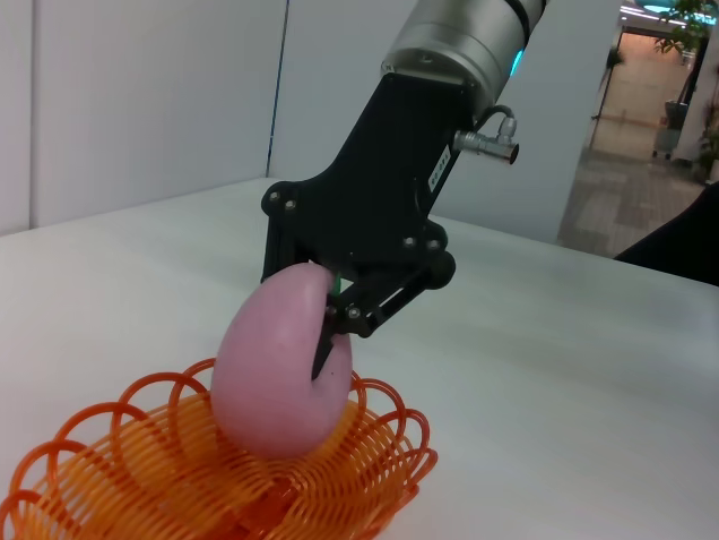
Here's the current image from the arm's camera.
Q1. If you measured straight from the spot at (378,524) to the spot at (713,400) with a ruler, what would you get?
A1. 31.3cm

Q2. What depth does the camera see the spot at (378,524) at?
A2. 23.9cm

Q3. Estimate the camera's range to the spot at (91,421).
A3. 32.1cm

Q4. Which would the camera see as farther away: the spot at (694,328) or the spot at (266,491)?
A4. the spot at (694,328)

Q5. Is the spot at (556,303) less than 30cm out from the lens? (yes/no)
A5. no

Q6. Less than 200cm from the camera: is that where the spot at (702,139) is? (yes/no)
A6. no

